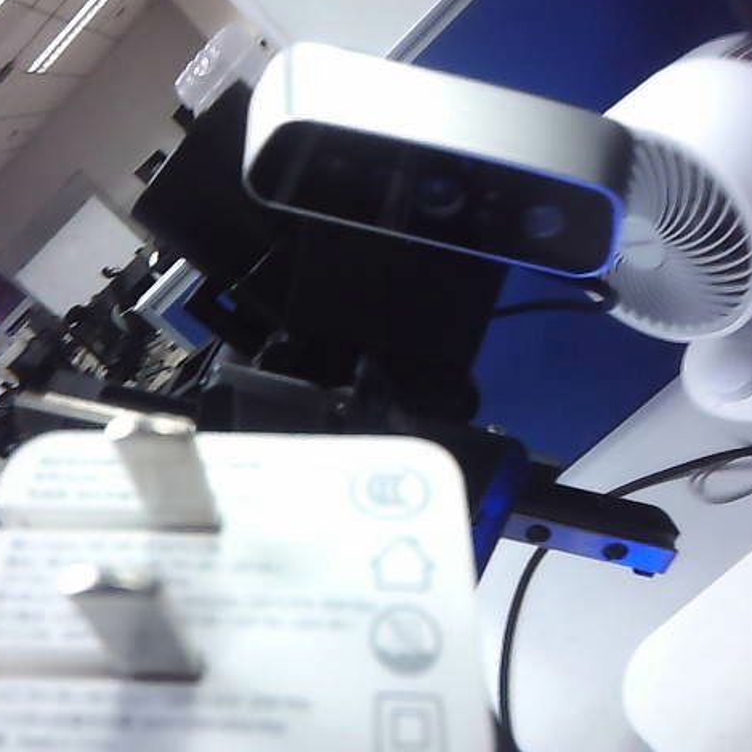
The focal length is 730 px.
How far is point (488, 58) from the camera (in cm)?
62.1
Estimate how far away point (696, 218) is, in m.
0.494
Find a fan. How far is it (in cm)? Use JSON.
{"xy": [725, 223], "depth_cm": 48.1}
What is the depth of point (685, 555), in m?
0.566
